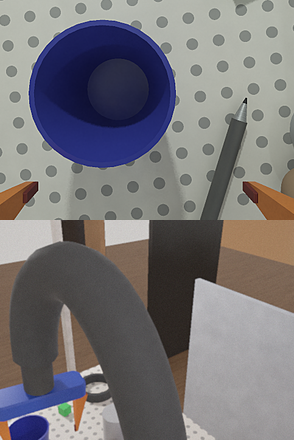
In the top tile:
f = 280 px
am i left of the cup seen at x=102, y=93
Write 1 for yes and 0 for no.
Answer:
0
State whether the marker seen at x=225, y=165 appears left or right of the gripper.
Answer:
right
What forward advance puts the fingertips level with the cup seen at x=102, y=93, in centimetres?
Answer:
8.3 centimetres
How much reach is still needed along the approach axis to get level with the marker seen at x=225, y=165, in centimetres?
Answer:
7.0 centimetres
